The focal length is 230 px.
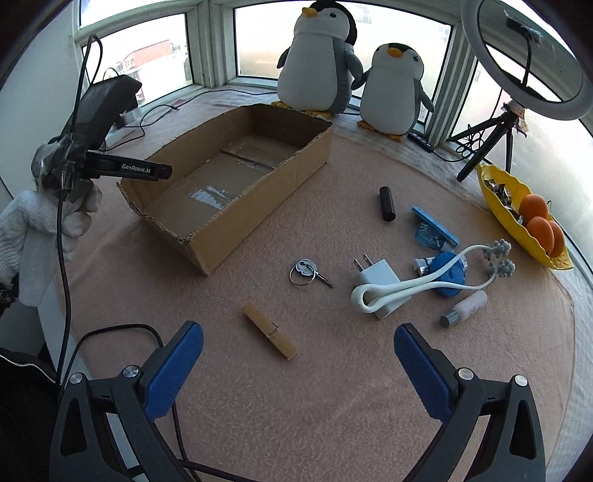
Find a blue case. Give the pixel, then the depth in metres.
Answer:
(434, 226), 0.247 metres

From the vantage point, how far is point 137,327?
0.591ft

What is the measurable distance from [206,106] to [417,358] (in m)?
0.669

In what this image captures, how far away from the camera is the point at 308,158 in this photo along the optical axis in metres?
0.261

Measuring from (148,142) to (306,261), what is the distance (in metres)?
0.455

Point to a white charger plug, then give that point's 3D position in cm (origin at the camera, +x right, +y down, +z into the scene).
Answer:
(384,276), at (8.0, 1.7, 20.2)

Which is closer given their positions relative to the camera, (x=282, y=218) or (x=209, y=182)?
(x=282, y=218)

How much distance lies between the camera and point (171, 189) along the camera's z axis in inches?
11.12

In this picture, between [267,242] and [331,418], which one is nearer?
[331,418]

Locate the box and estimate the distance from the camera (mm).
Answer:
(259, 208), 232 mm

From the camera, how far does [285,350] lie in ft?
0.582

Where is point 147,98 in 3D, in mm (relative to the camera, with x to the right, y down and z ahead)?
(-475, -506, 472)

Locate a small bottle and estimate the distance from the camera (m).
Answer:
(467, 306), 0.189 m

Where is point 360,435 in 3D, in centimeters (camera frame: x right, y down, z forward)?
(5.2, 14.8, 14.4)

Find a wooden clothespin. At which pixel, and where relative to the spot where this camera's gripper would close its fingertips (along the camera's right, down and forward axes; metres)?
(270,336), offset (-0.024, 0.028, 0.053)

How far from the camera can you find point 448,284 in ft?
0.651

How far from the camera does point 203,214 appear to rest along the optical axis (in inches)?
10.11

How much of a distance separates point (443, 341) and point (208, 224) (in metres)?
0.248

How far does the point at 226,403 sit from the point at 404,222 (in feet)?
0.927

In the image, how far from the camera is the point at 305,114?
0.971 feet

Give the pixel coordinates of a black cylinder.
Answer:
[387,204]

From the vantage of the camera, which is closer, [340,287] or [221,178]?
[340,287]

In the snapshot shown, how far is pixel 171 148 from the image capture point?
257mm
